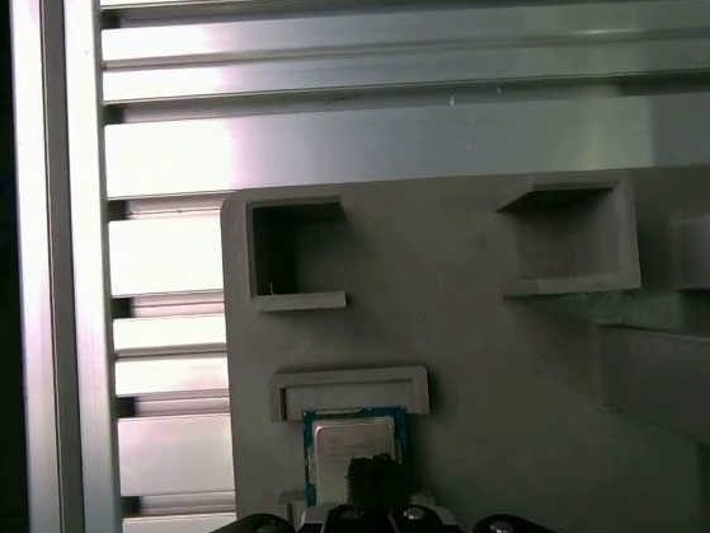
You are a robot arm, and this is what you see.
The photo places the cpu at (x=347, y=442) at a depth of 179 mm.
From the lens, the spot at (x=342, y=159) is about 206 mm away.
As far as I can tell, the spot at (x=673, y=214) is 203 mm from the camera.
As far as I can tell, the spot at (x=302, y=256) is 198 mm from the camera.
Measured in 3D, the distance from the cpu at (x=347, y=442) to the spot at (x=90, y=88) is 175 mm.
The distance of the spot at (x=304, y=70) from the spot at (x=342, y=159) is about 41 mm.
distance from the spot at (x=673, y=214) to the spot at (x=186, y=102) is roughly 204 mm
The depth of the spot at (x=186, y=102) is 208 mm.
